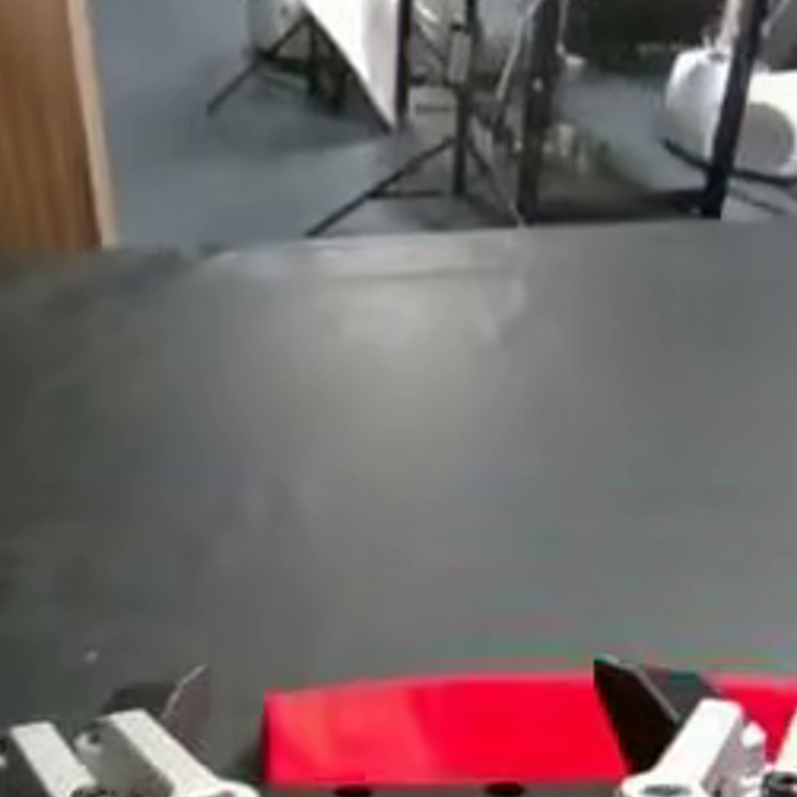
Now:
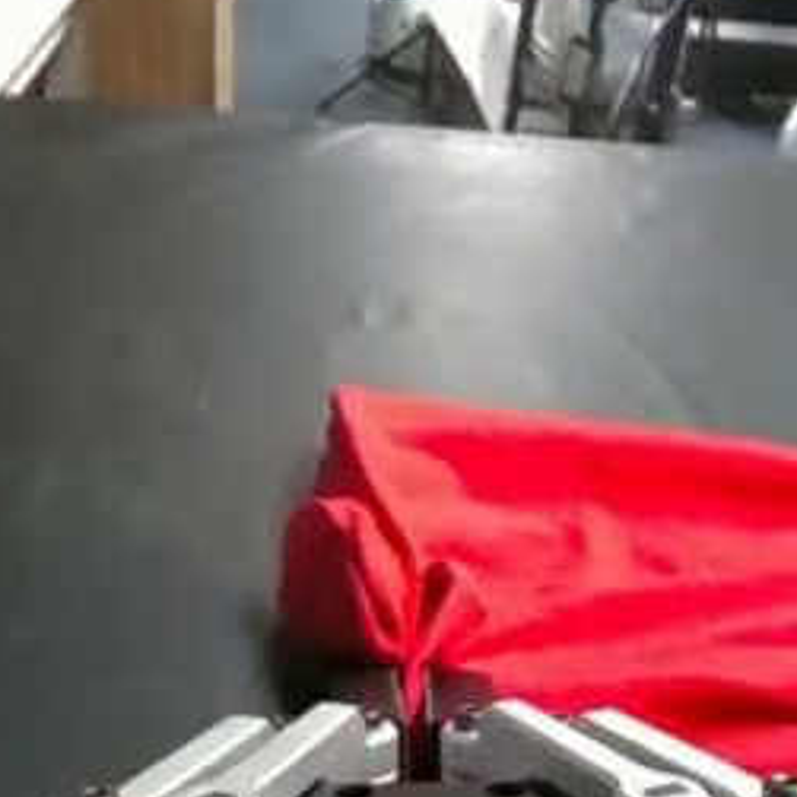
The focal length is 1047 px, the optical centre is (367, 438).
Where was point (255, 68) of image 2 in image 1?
[131, 87]
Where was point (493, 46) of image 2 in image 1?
[376, 27]
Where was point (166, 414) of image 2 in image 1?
[63, 660]
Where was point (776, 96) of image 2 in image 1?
[659, 45]
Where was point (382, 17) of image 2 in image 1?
[262, 7]
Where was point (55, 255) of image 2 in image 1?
out of view
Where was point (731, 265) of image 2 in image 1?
[604, 369]
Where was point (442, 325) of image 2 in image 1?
[327, 497]
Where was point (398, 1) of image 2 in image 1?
out of view
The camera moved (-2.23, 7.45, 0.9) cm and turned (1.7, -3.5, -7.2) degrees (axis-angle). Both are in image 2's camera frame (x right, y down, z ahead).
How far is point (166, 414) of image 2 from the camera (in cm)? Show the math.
Match in image 1: (63, 660)
Lens distortion: small
Corrected for the turn = (63, 660) rotated by (-1.7, 3.5, 7.2) degrees = (103, 653)
Disparity in y = 653 - 414 = 239 px
Pixels from centre = 653 - 438 = 215 px
Depth = (focal length * move down - pixels from centre * move ahead) / disparity = (1047 * 7.45 - 215 * 0.9) / 239 = (7800.15 - 193.5) / 239 = 7606.65 / 239 = 31.8 cm
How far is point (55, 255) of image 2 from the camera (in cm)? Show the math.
Match in image 1: out of view, so can't triangulate
Depth by eye ~ 40.1 cm
